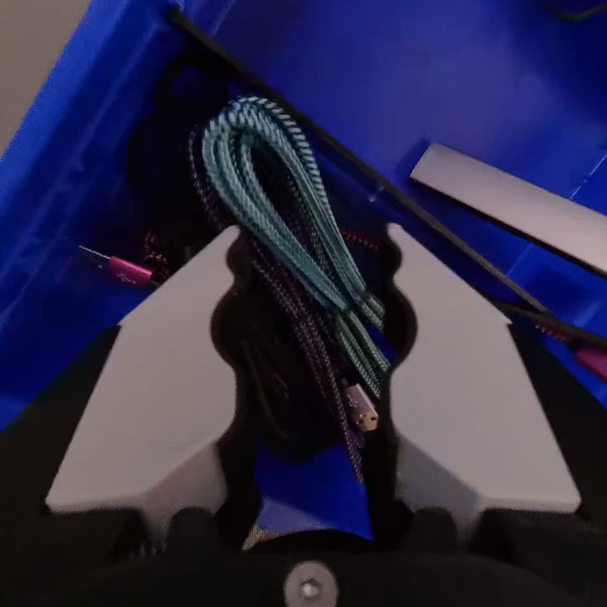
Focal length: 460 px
Distance, the spot at (381, 590) to the silver hub at (546, 219), in centimetres?
approximately 16.5 cm

Please tell me the depth of the spot at (531, 124) as seen from the camera. (Unit: centimetres)
approximately 21.1 cm

distance from camera to the spot at (230, 359), in centimetres?
approximately 19.3 cm

